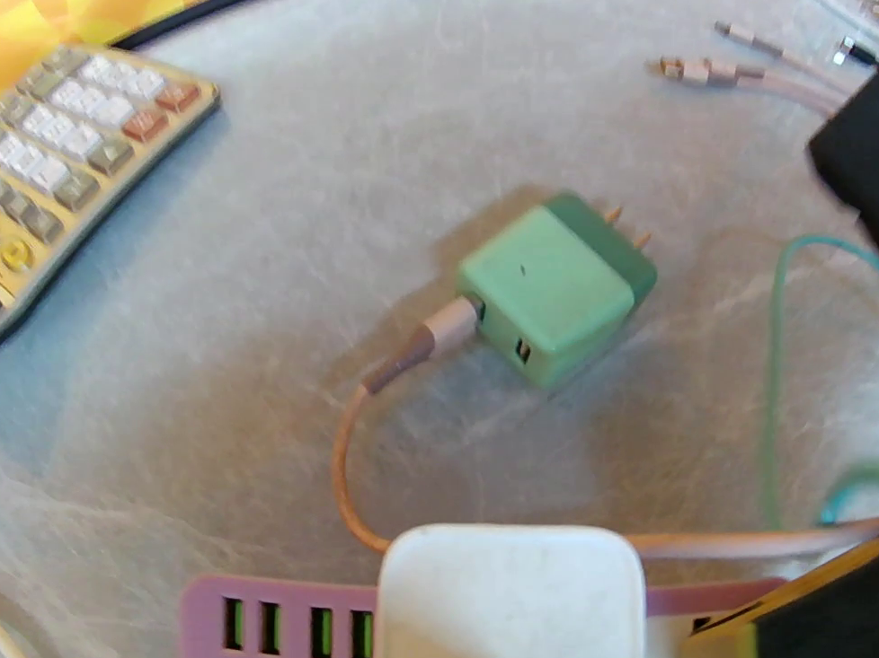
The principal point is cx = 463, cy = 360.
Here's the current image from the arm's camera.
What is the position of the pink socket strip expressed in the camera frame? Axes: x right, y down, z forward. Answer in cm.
-5.3, 5.8, 12.0
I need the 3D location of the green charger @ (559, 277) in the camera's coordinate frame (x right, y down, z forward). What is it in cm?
1.9, -3.0, 16.6
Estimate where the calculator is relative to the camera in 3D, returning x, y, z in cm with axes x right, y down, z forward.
-18.5, -7.1, 16.2
